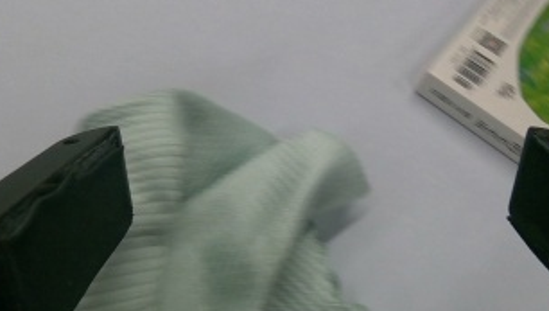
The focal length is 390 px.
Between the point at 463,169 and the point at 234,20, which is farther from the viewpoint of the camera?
the point at 234,20

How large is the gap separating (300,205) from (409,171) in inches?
2.81

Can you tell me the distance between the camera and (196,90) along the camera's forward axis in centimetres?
19.8

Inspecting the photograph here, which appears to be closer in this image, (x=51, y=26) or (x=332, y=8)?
(x=51, y=26)

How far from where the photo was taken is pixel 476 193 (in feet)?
0.60

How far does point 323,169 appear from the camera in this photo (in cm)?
14.9

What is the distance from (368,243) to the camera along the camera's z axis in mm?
168

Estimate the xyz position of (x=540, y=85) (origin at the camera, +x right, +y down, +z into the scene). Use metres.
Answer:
(0.144, -0.038, 0.200)

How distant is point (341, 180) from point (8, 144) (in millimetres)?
146

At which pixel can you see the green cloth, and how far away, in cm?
(221, 245), 13.8 cm

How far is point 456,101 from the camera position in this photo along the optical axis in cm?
19.5

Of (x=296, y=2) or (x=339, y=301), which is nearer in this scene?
(x=339, y=301)

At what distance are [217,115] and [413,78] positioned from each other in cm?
11.8

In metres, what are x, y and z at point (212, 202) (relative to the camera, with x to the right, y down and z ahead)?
(-0.022, 0.017, 0.144)

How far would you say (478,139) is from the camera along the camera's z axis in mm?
198

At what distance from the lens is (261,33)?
0.22 m

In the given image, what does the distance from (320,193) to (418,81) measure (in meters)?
0.10

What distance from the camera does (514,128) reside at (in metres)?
0.18
